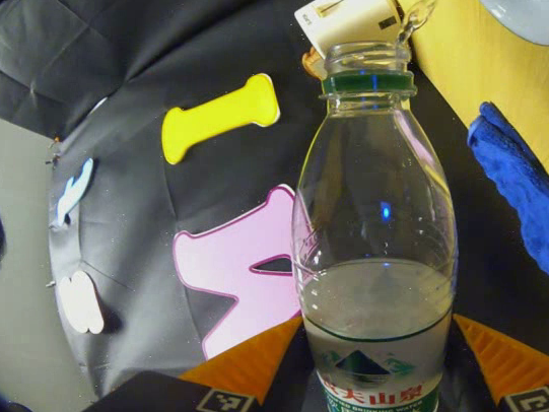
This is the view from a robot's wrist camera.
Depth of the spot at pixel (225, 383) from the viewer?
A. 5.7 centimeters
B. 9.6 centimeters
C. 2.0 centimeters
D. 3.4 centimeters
B
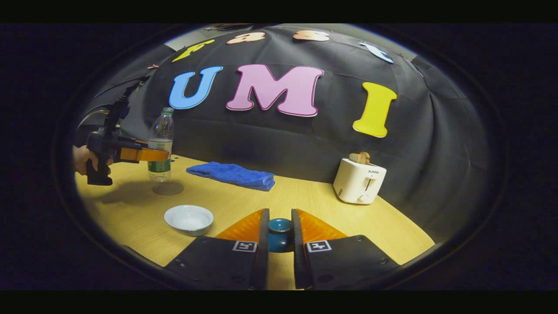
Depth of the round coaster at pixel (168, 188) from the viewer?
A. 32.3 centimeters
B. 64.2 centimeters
A
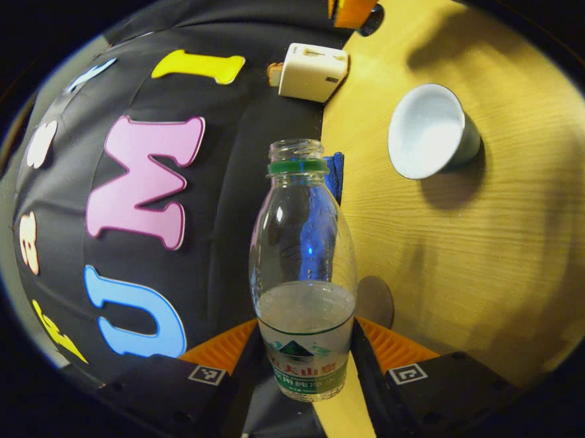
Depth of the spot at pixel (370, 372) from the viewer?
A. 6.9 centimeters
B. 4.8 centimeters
A
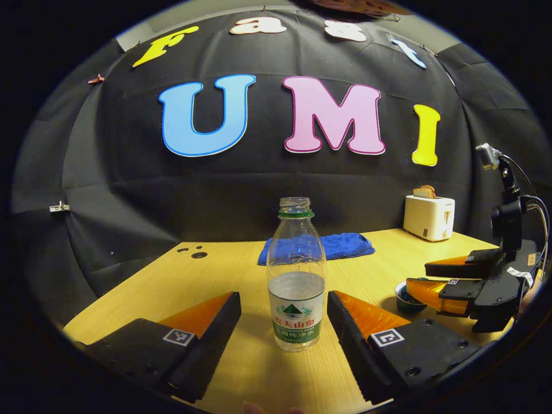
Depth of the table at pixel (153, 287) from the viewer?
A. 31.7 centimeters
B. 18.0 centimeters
A
